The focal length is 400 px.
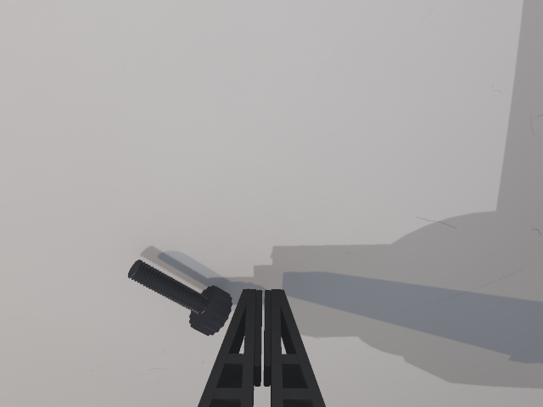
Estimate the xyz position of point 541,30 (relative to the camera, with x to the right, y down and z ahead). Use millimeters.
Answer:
(58, -37, 86)

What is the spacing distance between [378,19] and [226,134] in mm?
42

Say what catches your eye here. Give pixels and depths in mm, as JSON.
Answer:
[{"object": "bolt", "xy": [203, 306], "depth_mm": 122}]

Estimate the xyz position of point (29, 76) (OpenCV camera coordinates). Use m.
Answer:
(-0.052, -0.027, 0.086)

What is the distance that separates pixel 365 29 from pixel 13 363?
0.17 m

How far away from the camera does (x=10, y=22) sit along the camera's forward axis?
0.262ft

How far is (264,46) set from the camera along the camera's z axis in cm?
8.5

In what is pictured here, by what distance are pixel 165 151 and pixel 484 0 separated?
7.7 centimetres

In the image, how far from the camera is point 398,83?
91 mm

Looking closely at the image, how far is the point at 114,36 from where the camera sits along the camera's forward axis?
0.270ft

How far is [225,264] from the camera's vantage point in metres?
0.12

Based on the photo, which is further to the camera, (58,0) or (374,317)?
(374,317)

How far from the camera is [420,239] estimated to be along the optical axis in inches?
4.79

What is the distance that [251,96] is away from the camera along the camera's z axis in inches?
3.60

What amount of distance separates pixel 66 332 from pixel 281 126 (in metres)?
0.11

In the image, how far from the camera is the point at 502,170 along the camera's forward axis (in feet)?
0.35

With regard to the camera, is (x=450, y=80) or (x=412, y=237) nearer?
(x=450, y=80)

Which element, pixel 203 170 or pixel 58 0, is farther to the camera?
pixel 203 170
